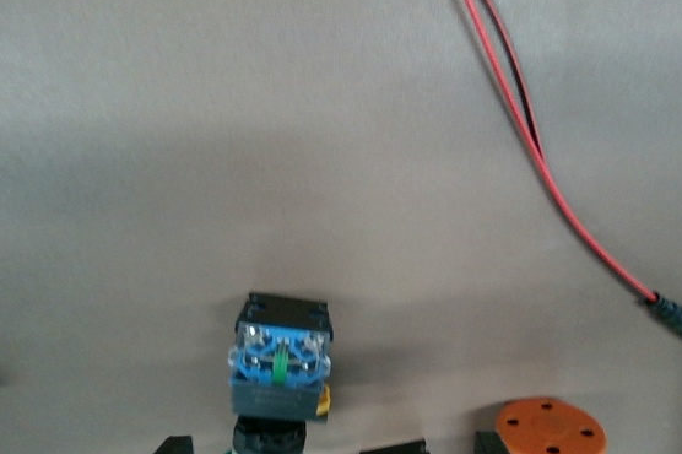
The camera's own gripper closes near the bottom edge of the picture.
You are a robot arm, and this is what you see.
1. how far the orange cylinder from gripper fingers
9.5 cm
